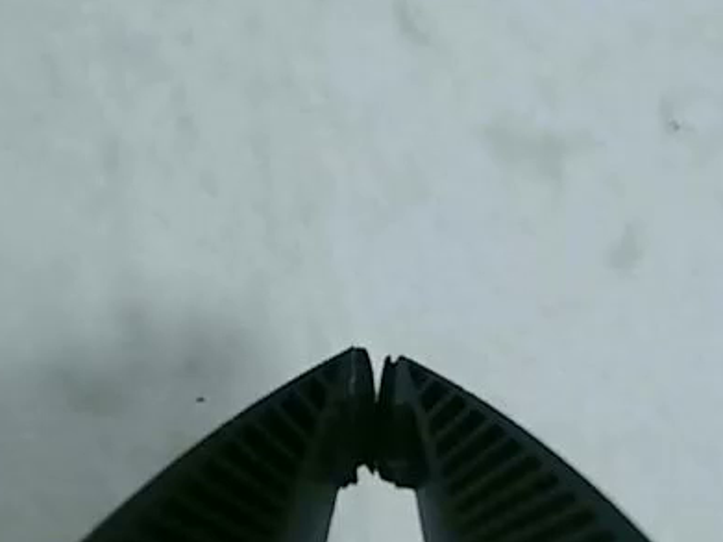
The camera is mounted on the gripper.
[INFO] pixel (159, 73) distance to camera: 5 inches.
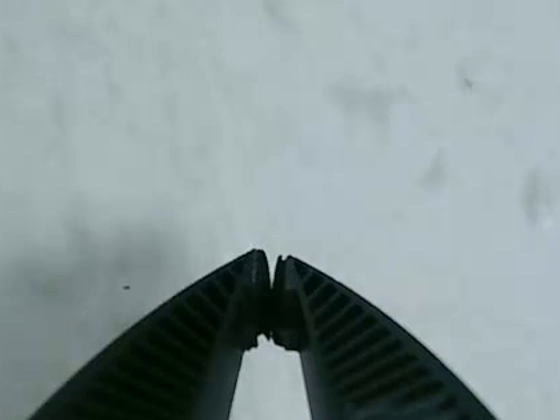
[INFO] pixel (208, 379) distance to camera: 4 inches.
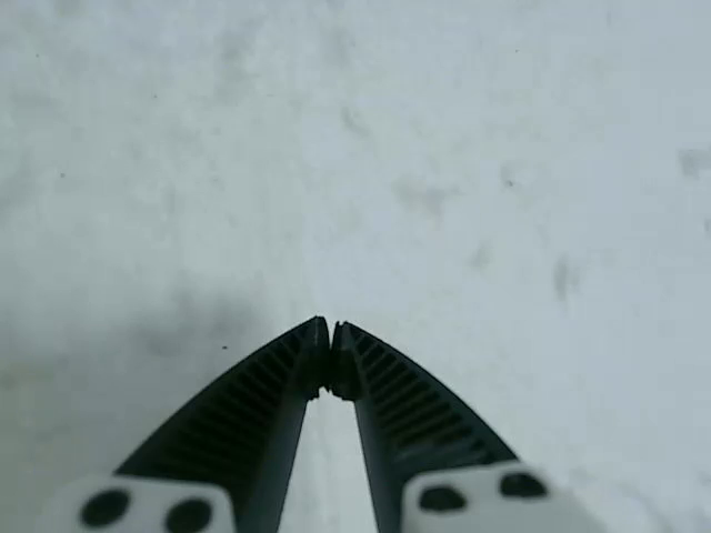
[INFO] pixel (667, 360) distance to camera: 7 inches.
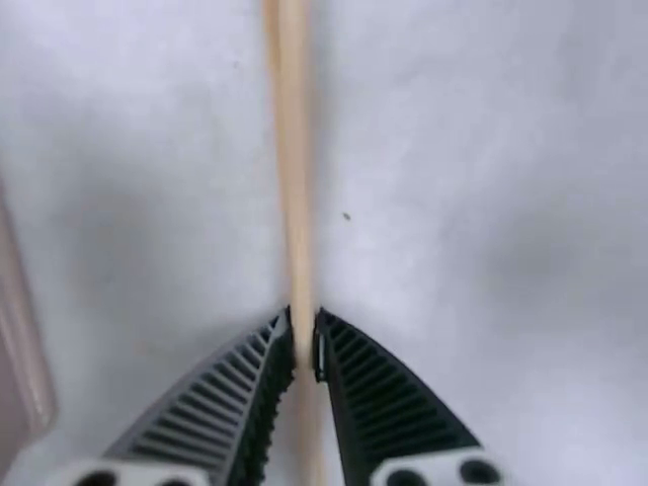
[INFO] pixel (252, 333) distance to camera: 5 inches.
